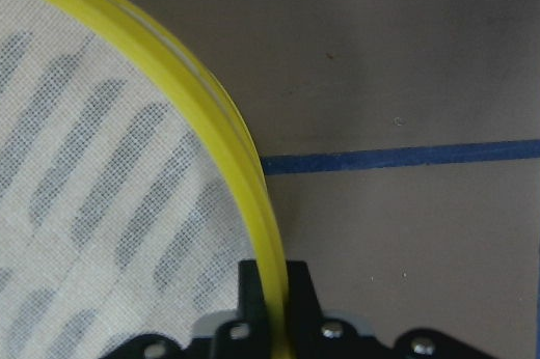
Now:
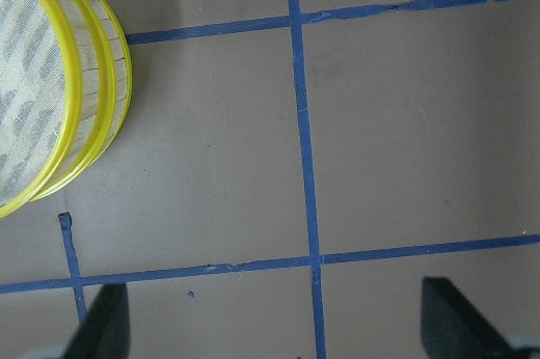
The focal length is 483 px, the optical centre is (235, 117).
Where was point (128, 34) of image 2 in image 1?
[265, 157]
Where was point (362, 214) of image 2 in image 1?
out of view
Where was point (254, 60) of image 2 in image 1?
[479, 209]
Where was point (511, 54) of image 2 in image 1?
out of view
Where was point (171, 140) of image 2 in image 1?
hidden
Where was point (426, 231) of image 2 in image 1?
out of view
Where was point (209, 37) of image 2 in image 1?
[406, 169]
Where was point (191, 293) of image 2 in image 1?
out of view
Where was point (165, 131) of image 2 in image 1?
hidden
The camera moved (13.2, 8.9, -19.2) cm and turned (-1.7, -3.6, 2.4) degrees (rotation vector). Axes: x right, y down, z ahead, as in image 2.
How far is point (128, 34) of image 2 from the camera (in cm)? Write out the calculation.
In image 1: (265, 157)
Lens distortion: small
Without the rotation = (265, 157) rotated by (1.7, 3.6, -2.4) degrees = (297, 141)
Parallax in x = 297 − 128 = 169 px
Pixels from centre = 297 − 235 = 62 px
Depth = (focal length × move right − pixels from centre × move ahead) / parallax = (483 × 13.2 − 62 × (-19.2)) / 169 = (6375.6 − (-1190.4)) / 169 = 7566 / 169 = 44.8 cm
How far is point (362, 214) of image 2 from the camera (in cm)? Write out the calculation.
In image 1: out of view, so can't triangulate
Depth by eye ≈ 47.2 cm
